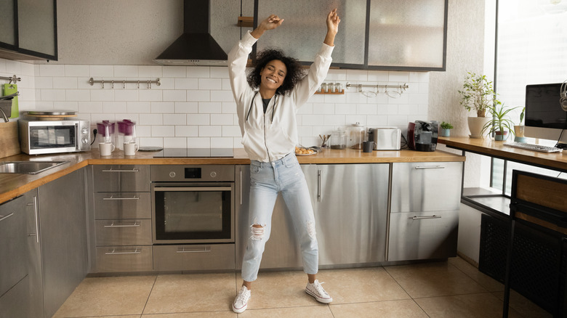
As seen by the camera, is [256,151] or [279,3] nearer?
[256,151]

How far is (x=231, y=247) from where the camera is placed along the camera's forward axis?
10.3 ft

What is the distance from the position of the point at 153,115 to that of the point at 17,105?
96 cm

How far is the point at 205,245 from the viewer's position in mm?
3117

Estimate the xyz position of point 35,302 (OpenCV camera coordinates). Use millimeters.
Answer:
(-1234, 716, 2188)

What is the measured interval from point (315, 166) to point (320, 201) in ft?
0.84

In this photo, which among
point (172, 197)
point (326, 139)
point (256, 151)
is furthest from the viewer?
point (326, 139)

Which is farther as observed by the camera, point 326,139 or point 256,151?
point 326,139

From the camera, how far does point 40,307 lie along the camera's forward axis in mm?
2246

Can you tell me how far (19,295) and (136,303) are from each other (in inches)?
33.4

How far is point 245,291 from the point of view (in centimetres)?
275

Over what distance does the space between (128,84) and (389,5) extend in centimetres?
217

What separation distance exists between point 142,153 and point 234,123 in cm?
79

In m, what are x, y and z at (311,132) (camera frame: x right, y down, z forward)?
(0.24, -0.23, 3.74)

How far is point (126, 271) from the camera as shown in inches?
122

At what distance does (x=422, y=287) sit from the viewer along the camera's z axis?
3.04 meters

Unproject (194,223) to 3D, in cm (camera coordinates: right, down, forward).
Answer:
(-63, 46, 309)

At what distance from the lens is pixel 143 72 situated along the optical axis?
355cm

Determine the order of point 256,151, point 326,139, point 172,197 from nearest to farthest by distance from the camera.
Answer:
point 256,151
point 172,197
point 326,139

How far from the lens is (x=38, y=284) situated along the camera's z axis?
2223 millimetres

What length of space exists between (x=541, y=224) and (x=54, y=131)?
123 inches

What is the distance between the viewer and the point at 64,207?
8.45 ft

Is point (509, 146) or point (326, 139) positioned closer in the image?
point (509, 146)
